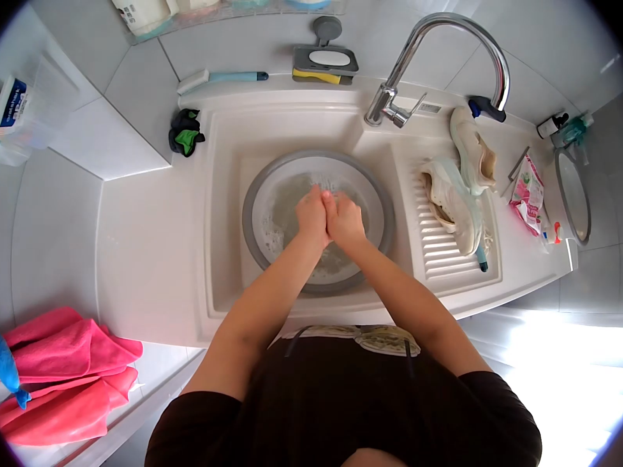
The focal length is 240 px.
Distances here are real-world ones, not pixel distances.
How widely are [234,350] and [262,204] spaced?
0.426m

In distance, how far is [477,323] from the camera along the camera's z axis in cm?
122.0

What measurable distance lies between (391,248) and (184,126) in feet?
1.908

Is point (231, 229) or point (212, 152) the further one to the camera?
point (231, 229)

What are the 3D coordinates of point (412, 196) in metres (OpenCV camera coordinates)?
(0.254, -0.092, 0.559)

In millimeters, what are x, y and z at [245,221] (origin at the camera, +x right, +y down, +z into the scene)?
(-162, -29, 572)

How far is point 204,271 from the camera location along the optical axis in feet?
1.472

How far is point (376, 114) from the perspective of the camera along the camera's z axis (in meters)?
0.518

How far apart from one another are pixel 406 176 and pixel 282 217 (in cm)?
34.6

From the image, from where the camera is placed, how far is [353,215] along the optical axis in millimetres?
429

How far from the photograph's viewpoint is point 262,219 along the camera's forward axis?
0.623m

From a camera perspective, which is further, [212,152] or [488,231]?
[488,231]

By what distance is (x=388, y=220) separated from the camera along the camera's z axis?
0.600m

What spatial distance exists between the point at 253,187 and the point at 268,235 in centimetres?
13.2

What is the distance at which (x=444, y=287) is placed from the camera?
0.532 m

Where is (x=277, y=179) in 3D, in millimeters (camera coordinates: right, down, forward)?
(-93, -152, 652)

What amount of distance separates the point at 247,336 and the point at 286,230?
36.0cm

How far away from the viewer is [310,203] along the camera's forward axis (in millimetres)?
438

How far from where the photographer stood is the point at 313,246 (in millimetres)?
415

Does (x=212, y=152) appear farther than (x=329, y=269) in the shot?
No

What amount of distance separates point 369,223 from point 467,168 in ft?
1.078
